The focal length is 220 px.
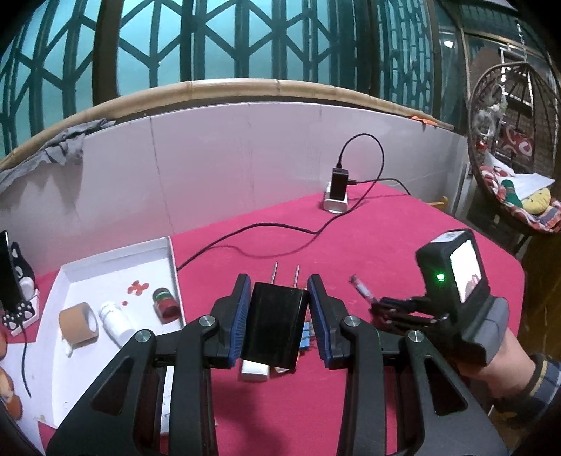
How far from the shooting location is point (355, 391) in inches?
1.81

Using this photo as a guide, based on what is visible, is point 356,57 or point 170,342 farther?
point 356,57

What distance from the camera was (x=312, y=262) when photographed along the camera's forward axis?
1.167ft

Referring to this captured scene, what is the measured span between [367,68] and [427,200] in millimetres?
954

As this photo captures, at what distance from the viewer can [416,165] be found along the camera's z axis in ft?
2.902

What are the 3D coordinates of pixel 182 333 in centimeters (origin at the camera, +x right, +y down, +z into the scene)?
(-3.6, 3.9, 6.9)

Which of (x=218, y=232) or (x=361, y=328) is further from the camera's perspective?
(x=218, y=232)

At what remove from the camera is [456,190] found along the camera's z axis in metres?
1.420

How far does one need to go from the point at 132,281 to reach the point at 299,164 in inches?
17.53

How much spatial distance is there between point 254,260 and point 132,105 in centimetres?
37.7

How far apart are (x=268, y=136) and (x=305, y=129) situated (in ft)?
0.341

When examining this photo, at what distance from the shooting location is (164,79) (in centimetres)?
42.5

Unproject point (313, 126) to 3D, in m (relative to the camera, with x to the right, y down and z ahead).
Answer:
(0.088, -0.256, 0.490)

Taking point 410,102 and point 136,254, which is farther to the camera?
point 410,102

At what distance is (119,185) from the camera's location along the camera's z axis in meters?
0.319

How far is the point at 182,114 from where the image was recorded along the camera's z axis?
12.92 inches

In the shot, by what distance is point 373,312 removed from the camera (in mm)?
260
